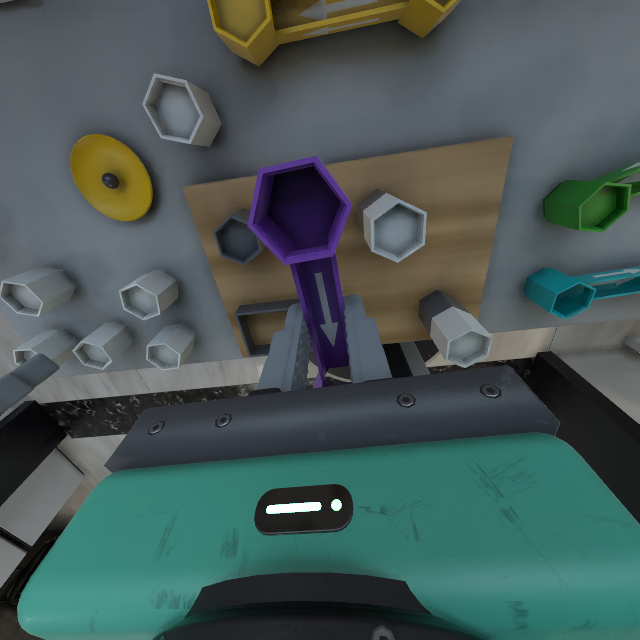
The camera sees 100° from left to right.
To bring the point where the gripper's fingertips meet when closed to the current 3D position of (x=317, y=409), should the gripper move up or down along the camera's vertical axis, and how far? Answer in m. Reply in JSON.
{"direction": "down", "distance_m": 0.029}

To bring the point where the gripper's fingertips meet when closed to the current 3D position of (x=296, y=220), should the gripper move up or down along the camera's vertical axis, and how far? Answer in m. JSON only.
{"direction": "up", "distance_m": 0.044}

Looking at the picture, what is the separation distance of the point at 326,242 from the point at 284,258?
3.3 centimetres

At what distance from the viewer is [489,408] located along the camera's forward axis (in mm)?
63

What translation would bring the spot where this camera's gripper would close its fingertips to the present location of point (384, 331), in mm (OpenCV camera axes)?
(73, 18, 154)

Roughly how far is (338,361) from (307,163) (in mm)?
126

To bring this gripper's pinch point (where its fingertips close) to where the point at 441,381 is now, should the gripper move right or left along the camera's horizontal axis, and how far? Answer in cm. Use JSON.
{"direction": "right", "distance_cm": 2.9}

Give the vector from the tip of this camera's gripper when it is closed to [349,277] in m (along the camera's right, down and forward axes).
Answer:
(0.027, -0.041, 0.119)

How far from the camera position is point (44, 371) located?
23.8 centimetres

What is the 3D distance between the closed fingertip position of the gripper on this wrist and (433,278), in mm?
171

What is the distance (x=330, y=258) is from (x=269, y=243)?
0.136 ft

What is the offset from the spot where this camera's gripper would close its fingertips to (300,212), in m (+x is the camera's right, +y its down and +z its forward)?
(-0.014, -0.047, -0.037)

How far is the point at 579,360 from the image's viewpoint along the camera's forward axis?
1201 millimetres

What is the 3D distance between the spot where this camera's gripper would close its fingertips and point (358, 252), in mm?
128

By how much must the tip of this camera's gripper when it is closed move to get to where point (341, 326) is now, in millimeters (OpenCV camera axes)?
(9, 8, 4)

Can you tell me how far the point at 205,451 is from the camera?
0.221 ft

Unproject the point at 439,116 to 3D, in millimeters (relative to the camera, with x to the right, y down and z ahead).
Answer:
(103, -175, 229)

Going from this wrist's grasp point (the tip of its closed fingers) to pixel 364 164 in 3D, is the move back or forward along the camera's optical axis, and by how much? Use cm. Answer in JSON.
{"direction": "forward", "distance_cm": 6.6}

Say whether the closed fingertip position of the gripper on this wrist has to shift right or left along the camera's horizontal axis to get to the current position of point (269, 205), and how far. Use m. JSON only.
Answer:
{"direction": "left", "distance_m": 0.028}

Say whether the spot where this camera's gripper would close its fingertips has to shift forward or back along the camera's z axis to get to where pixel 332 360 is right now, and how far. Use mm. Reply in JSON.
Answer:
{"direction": "forward", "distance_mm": 21}
